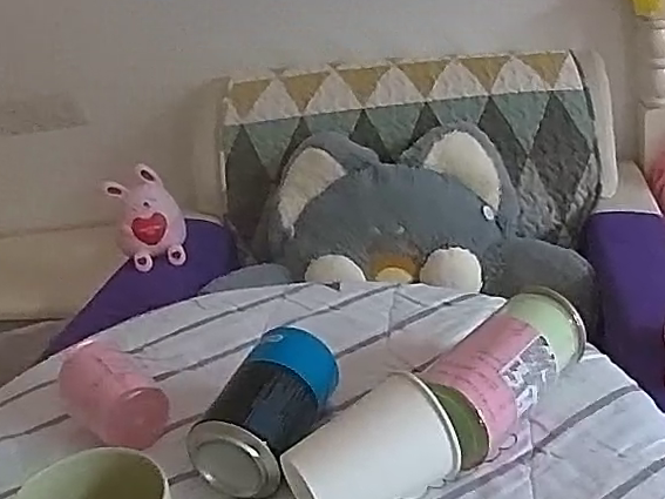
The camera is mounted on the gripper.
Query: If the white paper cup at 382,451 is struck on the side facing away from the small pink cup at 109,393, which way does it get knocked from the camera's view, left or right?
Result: left
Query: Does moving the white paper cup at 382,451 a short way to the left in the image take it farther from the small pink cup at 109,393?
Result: no
